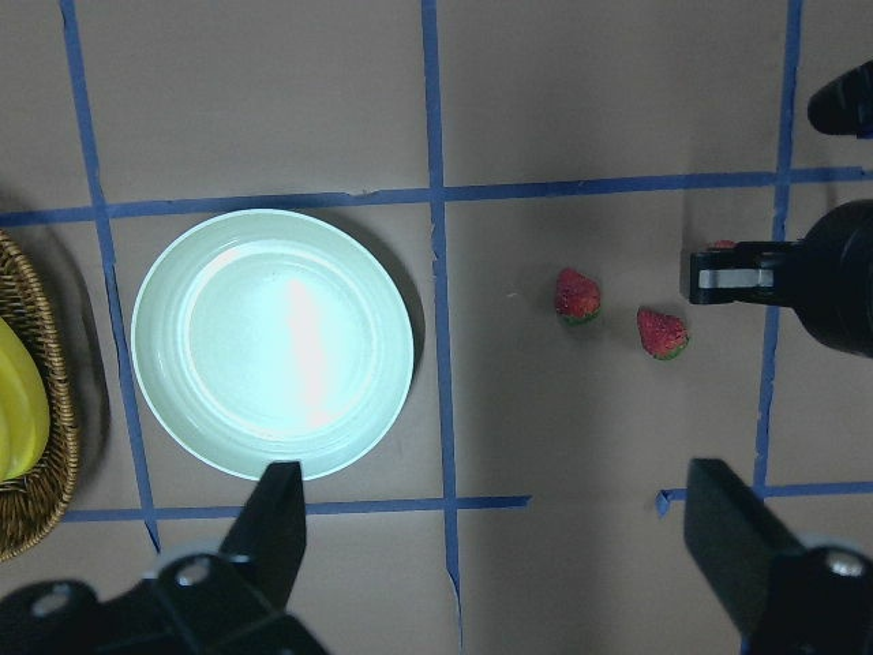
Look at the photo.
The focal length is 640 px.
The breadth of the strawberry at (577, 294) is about 3 cm.
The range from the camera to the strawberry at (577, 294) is 43 cm.
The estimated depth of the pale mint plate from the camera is 46 cm.
